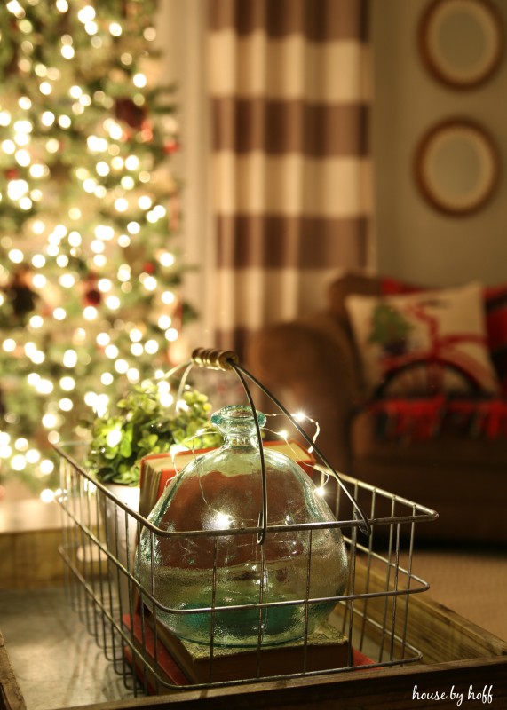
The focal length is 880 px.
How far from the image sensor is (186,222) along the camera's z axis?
154 inches

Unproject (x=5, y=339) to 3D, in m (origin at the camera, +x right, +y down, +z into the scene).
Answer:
(-0.88, -0.06, 3.12)

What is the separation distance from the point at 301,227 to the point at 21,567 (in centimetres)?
274

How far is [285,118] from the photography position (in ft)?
12.4

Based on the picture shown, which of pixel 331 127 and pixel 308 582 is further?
pixel 331 127

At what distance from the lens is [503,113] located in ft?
13.7

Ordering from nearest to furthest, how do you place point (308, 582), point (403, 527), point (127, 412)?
point (308, 582)
point (127, 412)
point (403, 527)

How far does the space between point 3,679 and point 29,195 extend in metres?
2.60

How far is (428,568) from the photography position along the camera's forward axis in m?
2.54

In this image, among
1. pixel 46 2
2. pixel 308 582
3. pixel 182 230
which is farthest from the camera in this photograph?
pixel 182 230

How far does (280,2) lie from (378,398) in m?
1.88

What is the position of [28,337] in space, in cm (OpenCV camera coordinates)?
(-80, -6, 312)

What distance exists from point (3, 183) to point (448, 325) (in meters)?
1.66

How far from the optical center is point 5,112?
10.1 ft

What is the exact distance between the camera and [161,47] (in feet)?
12.5

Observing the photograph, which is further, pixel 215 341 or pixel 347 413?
pixel 215 341

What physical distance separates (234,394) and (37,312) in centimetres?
91

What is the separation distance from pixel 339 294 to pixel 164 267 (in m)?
0.71

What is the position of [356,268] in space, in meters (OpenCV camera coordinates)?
(0.46, -0.39, 3.91)

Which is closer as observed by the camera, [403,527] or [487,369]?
[403,527]

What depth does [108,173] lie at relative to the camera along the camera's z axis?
3188 millimetres

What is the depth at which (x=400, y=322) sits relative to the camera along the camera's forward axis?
3.17 metres

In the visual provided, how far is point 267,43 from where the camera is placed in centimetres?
378
